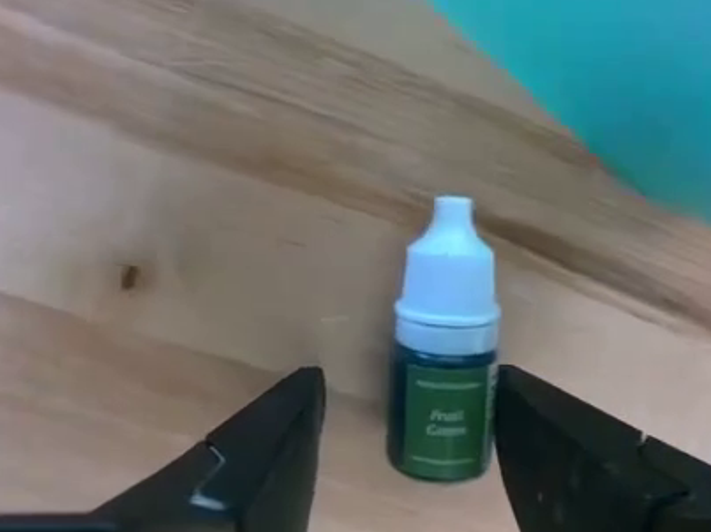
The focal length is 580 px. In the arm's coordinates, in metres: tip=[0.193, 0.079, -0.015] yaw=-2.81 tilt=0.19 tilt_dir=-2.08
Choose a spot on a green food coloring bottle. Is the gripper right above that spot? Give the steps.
Green food coloring bottle: at (443, 376)
Where the gripper would land: (416, 395)
Error right in the picture ≈ 0.000 m
Error up in the picture ≈ 0.009 m
Picture right, in the arm's axes = (cos(yaw), sin(yaw)) = (cos(-2.81), sin(-2.81)) = (-0.946, -0.326)
Picture up, in the arm's axes = (-sin(yaw), cos(yaw)) = (0.326, -0.946)
Move = error right · picture right + error up · picture up = 0.000 · (-0.946, -0.326) + 0.009 · (0.326, -0.946) = (0.003, -0.009) m
Target = tip + move = (0.193, 0.079) + (0.003, -0.009) = (0.196, 0.070) m
Distance to move = √(0.003² + (-0.009)²) = 0.009 m
Lined up (within 0.02 m)? 0.009 < 0.02, so yes
